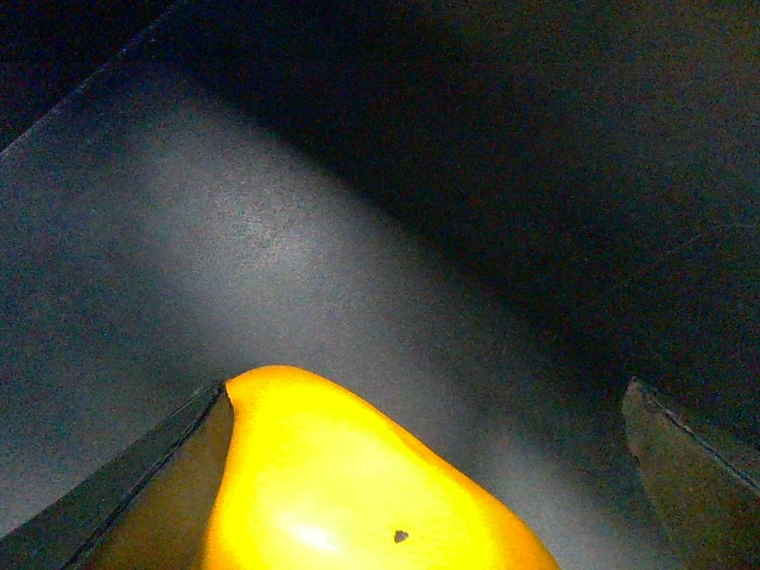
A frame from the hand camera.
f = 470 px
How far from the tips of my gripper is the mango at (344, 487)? ~2.5 centimeters
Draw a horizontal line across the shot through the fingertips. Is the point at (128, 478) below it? yes
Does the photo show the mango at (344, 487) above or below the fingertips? below
